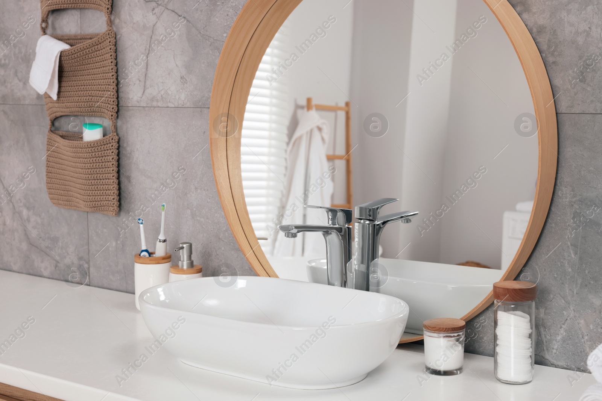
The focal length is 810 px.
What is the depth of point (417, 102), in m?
1.369
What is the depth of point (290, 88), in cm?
150.9
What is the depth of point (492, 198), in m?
1.317
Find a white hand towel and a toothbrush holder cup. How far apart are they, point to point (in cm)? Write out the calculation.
White hand towel: at (47, 65), depth ≈ 172.8 cm
Toothbrush holder cup: at (150, 272), depth ≈ 157.7 cm
Gap across the image ≈ 49.5 cm
Depth gap = 172.8 − 157.7 = 15.1 cm
Total distance = √(gap across the image² + depth gap²) = √(49.5² + 15.1²) = 51.8 cm
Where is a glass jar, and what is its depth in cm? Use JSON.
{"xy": [514, 330], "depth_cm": 124.9}
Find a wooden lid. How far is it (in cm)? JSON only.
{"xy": [514, 291], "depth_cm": 124.3}
